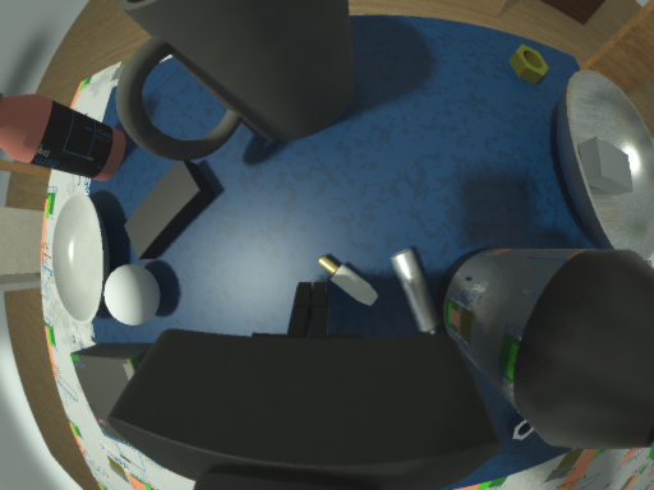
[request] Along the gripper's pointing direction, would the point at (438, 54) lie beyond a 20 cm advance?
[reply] Nope
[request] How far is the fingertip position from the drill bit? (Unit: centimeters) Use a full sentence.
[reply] The gap between the jaw tips and the drill bit is about 4.9 cm.
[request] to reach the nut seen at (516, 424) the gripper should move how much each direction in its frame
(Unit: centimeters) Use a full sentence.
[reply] The arm brings its fingertips to the nut seen at (516, 424) by translating the gripper 13.5 cm right, 8.9 cm down and 4.1 cm back.
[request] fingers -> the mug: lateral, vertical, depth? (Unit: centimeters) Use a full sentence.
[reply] The move that takes the tool tip to the mug, in its own frame, is 2.2 cm left, 9.3 cm up and 0.5 cm back.
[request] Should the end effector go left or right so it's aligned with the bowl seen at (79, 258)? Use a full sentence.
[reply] With the gripper as reference, the bowl seen at (79, 258) sits to the left.
